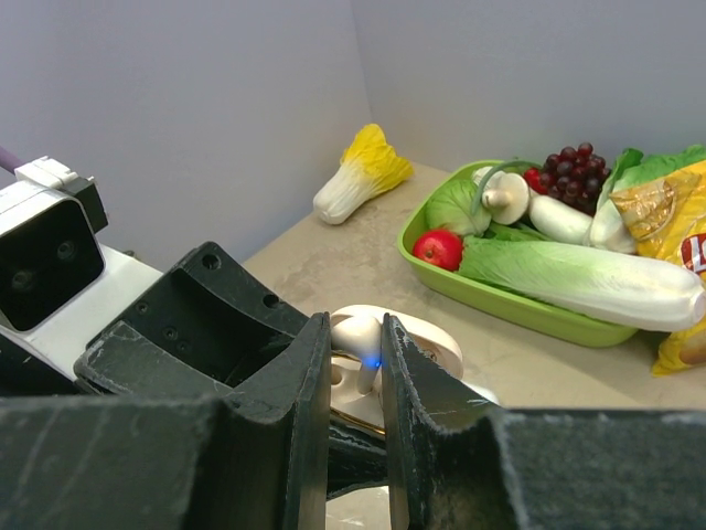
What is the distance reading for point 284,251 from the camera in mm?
819

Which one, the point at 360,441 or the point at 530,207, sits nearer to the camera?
the point at 360,441

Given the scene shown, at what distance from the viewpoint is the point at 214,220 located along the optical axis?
785 mm

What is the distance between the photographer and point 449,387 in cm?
8.4

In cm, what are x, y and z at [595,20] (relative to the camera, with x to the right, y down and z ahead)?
(29.3, -31.5, 53.8)

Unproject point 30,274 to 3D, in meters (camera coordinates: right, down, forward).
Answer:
(-0.119, 0.001, 0.154)

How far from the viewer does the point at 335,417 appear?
0.150 metres

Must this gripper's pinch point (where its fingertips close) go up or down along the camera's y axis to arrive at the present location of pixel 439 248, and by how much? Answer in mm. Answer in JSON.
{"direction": "up", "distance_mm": 50}

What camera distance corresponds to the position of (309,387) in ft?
0.275

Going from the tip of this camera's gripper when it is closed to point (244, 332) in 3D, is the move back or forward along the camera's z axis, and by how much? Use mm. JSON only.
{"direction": "forward", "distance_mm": 40}

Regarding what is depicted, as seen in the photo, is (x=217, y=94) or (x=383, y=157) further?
(x=383, y=157)

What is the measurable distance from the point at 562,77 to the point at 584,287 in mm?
334

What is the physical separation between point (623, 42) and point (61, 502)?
0.676 m

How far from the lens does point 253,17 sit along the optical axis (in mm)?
696

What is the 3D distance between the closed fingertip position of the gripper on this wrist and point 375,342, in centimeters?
1.0

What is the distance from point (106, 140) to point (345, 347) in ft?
2.093

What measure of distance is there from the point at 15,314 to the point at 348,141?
83.2 centimetres

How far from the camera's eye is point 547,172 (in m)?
0.633

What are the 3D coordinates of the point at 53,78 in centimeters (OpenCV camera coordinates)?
(-39.9, -24.9, 55.5)

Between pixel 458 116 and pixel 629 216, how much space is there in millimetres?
394

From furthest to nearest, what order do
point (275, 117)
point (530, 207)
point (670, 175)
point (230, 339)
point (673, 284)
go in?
point (275, 117) → point (530, 207) → point (670, 175) → point (673, 284) → point (230, 339)

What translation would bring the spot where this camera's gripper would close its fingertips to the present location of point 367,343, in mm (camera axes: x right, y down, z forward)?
(3, 6, -7)

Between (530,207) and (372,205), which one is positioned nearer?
(530,207)

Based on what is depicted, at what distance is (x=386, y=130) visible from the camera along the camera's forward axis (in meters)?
0.947

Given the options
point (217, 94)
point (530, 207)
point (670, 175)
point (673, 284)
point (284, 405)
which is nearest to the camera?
point (284, 405)

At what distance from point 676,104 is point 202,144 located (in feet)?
2.233

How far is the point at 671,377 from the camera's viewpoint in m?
0.493
